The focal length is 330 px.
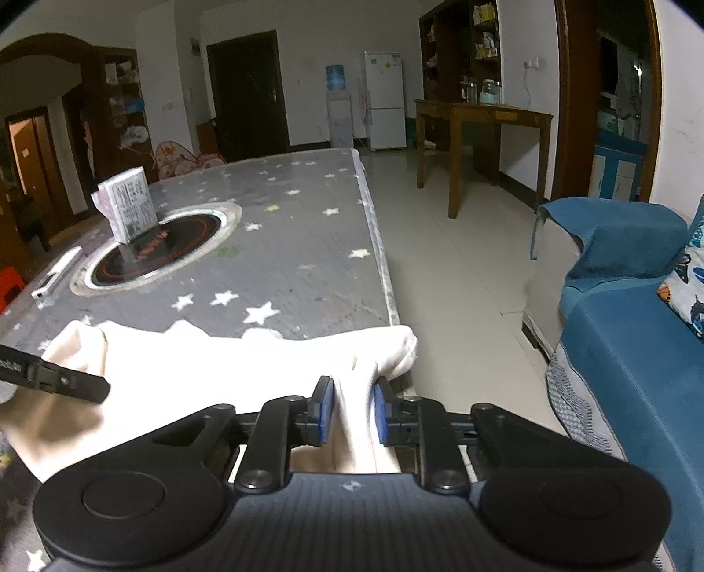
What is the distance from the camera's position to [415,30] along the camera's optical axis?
3.337 m

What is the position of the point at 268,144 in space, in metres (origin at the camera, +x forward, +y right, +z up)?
(4.235, -1.207, 2.312)

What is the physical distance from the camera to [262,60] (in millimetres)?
3498

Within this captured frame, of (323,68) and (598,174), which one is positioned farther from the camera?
(323,68)

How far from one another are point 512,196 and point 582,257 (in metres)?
1.973

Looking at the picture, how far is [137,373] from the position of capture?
7.63 inches

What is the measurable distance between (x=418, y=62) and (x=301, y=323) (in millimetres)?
4910

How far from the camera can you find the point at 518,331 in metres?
1.154

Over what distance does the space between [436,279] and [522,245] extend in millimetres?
687

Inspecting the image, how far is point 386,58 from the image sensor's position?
331.2cm

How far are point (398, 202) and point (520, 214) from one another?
91.8 cm

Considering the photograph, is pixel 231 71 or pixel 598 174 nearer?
pixel 598 174

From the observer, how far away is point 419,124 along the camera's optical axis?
7.443ft

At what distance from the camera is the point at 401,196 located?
97.15 inches

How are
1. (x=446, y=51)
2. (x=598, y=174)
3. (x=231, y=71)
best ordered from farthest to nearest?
(x=231, y=71)
(x=446, y=51)
(x=598, y=174)

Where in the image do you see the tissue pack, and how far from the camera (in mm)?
(128, 209), 456 mm

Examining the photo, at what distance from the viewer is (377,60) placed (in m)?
3.323

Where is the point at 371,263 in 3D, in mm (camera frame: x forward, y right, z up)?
(321, 20, 41)
